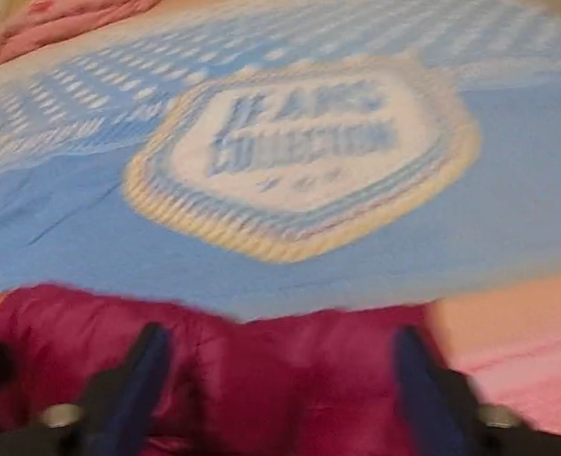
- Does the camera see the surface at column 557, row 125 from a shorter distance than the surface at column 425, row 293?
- no
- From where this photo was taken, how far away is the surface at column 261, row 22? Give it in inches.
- Approximately 29 inches.
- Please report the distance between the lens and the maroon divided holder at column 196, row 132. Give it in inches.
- I don't see any maroon divided holder in this image.
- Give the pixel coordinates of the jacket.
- column 276, row 445
